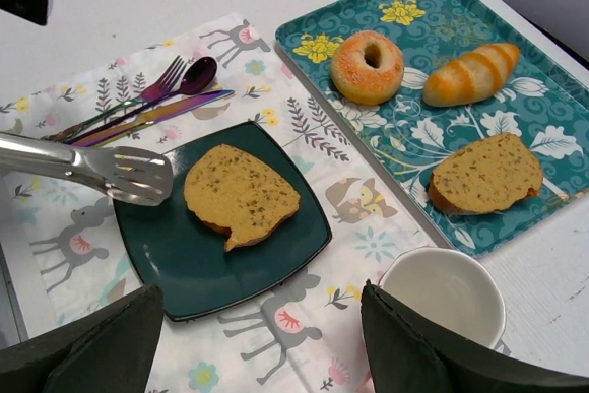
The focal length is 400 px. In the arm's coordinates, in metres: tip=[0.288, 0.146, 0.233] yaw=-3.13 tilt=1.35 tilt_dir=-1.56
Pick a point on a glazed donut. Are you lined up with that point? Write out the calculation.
Glazed donut: at (367, 68)
Spot straight below the gripper: (271, 380)
Offset right in the image ≈ 0.104 m
Offset up in the image ≈ 0.328 m
Image right, in the arm's axes = (cos(yaw), sin(yaw)) = (cos(-3.13), sin(-3.13)) = (-1.000, -0.012)
Image up, in the arm's axes = (-sin(yaw), cos(yaw)) = (0.012, -1.000)
Move = offset right × image right + offset up × image up = 0.104 × (-1.000, -0.012) + 0.328 × (0.012, -1.000) = (-0.100, -0.329) m
New position = tip + move = (0.288, 0.146) + (-0.100, -0.329) = (0.188, -0.183) m
Distance to move = √((-0.100)² + (-0.329)²) = 0.344 m
Lined up (within 0.02 m)? 0.344 ≥ 0.02, so no
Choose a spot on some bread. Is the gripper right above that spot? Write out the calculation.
Bread: at (234, 192)
Spot straight below the gripper: (271, 380)
Offset right in the image ≈ -0.037 m
Offset up in the image ≈ 0.167 m
Image right, in the arm's axes = (cos(yaw), sin(yaw)) = (cos(-3.13), sin(-3.13)) = (-1.000, -0.012)
Image up, in the arm's axes = (-sin(yaw), cos(yaw)) = (0.012, -1.000)
Move = offset right × image right + offset up × image up = -0.037 × (-1.000, -0.012) + 0.167 × (0.012, -1.000) = (0.039, -0.167) m
New position = tip + move = (0.288, 0.146) + (0.039, -0.167) = (0.327, -0.021) m
Distance to move = √(0.039² + (-0.167)²) = 0.171 m
Lined up (within 0.02 m)? 0.171 ≥ 0.02, so no
